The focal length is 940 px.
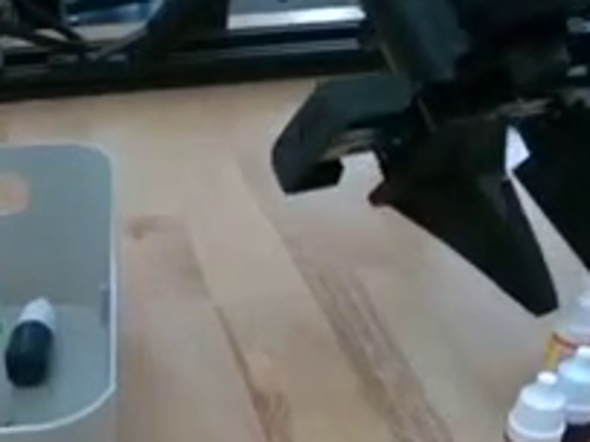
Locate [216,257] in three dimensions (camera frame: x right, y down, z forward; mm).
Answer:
(-43, 20, 503)

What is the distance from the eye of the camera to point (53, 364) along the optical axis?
1.306 ft

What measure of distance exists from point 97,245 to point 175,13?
0.355 metres

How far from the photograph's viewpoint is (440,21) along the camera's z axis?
0.376 metres

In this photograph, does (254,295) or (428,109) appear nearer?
(428,109)

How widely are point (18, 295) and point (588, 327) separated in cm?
24.5

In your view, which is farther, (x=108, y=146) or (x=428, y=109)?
(x=108, y=146)

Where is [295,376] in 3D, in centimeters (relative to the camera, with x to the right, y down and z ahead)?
(-0.1, 6.8, 41.2)

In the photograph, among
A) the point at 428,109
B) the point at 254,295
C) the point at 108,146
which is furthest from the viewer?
the point at 108,146

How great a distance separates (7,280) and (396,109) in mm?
198

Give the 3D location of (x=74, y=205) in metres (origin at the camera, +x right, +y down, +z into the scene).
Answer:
(-0.101, -0.008, 0.422)

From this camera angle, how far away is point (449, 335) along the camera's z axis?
44.8 centimetres

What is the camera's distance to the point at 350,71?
0.781m

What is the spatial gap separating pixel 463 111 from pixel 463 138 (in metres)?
0.012

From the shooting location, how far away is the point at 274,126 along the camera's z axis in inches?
26.71

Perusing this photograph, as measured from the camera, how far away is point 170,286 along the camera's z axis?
0.472 meters

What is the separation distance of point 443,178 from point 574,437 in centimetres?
10.5

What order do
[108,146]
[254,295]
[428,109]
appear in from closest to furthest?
[428,109] → [254,295] → [108,146]

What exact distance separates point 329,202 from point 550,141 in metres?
0.176

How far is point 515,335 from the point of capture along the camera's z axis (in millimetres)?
452

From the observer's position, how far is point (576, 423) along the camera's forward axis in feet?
1.154

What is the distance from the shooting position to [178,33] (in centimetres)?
74.8
